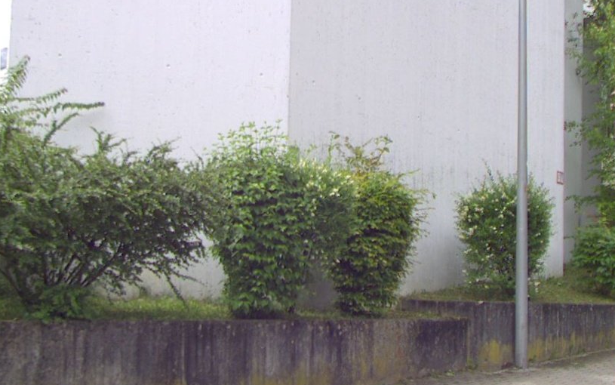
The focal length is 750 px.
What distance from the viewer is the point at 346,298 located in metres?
8.01

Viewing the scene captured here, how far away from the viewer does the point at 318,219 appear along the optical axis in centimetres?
683

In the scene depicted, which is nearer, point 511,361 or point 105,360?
point 105,360

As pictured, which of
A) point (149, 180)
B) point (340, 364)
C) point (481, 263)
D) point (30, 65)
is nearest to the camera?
point (149, 180)

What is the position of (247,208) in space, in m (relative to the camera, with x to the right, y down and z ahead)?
(-0.54, 0.14, 6.65)

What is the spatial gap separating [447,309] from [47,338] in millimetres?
5409

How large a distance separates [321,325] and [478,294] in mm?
3703

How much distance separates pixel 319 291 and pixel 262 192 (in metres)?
2.45

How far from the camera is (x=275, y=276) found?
22.1ft

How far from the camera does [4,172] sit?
17.5ft

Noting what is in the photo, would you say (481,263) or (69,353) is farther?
(481,263)

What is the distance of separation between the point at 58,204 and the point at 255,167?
205cm

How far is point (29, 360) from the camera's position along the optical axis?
511 cm

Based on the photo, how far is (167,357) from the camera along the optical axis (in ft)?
19.4

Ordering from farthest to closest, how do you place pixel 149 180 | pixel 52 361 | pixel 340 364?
pixel 340 364 > pixel 149 180 > pixel 52 361

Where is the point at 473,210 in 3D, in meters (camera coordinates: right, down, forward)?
(2.09, 0.22, 9.59)

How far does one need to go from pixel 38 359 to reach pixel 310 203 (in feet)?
8.95

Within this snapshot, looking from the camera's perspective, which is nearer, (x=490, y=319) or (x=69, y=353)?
(x=69, y=353)

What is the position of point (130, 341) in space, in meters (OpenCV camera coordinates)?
(-1.38, 1.11, 5.70)

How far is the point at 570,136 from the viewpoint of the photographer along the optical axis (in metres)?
16.8

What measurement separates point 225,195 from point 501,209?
467 cm

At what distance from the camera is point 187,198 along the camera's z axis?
18.9 feet

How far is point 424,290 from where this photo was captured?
9.99 m
